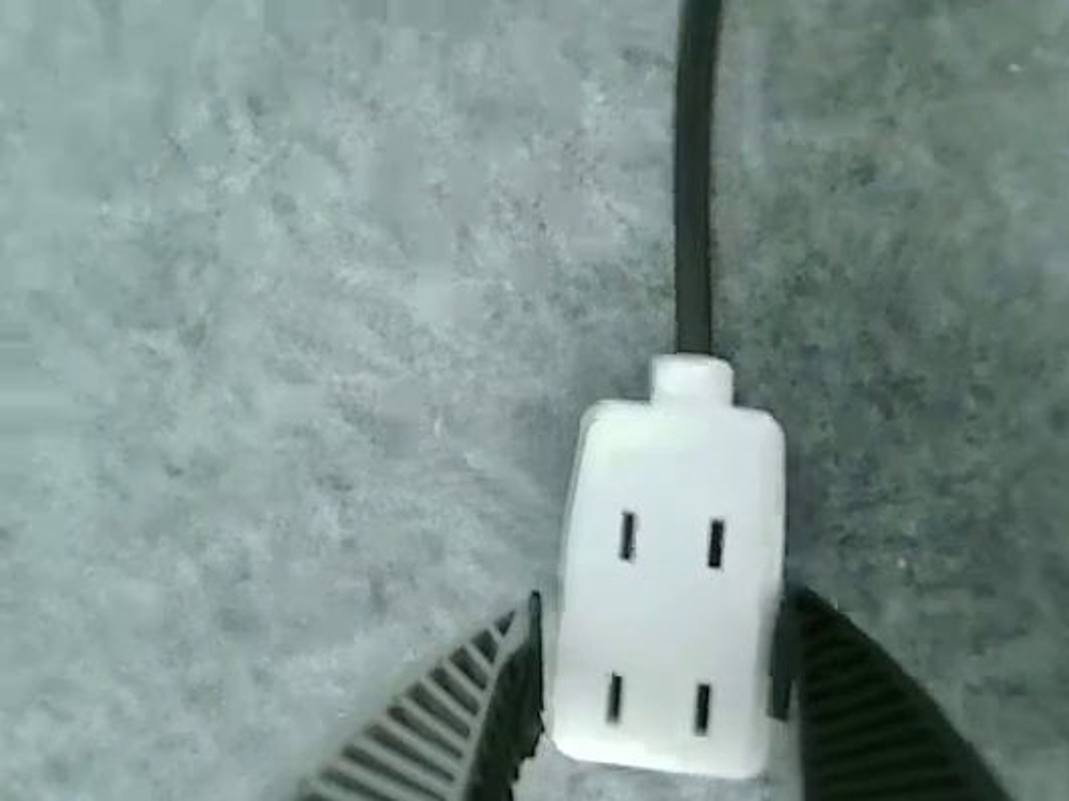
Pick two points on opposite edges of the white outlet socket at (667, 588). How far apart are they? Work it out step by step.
Real size ~ 5.6 cm
Endpoints: (649, 769), (692, 355)
Apparent size = sqrt((692 - 649)**2 + (769 - 355)**2) = 416 px
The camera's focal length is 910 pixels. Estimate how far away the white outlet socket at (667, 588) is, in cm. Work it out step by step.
Depth = focal length * real size / apparent size = 910 * 5.6 / 416 = 12.2 cm
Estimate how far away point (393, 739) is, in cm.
9.4
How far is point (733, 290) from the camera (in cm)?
13.9
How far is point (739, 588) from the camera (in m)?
0.120
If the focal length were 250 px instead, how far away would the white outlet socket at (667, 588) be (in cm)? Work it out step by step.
Depth = focal length * real size / apparent size = 250 * 5.6 / 416 = 3.4 cm
